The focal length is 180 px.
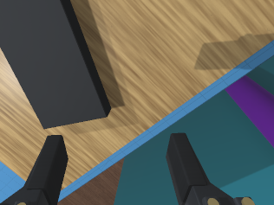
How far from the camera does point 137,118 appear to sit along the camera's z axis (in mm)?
241

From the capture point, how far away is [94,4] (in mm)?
181

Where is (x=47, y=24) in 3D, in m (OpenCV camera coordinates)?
(-0.094, -0.081, 0.173)

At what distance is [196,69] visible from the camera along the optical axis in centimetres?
20.4

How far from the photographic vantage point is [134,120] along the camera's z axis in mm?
243

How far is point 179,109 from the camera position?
0.751ft

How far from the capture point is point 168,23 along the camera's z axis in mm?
184

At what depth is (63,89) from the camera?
0.679ft

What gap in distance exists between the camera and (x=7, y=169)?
1.063 ft

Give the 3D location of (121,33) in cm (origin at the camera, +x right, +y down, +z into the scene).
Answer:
(-1.7, -7.7, 19.3)

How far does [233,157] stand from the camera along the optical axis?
553 mm
